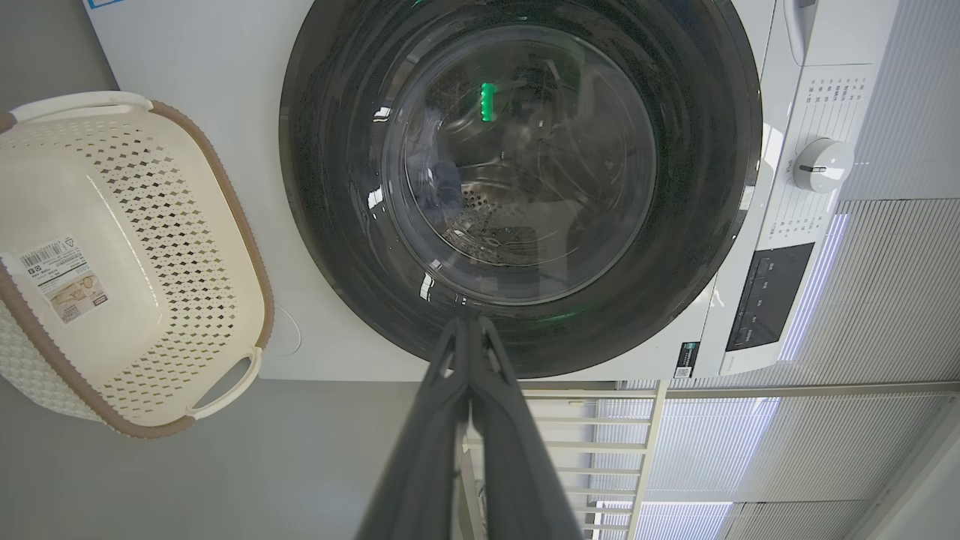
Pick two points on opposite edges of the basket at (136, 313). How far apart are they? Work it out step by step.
Physical size: about 29.1 cm
Edges: (136, 94), (136, 436)
Size in the image = 436 - 94 = 342 px
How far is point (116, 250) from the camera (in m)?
0.402
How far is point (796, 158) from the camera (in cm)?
34.3
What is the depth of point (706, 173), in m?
0.334
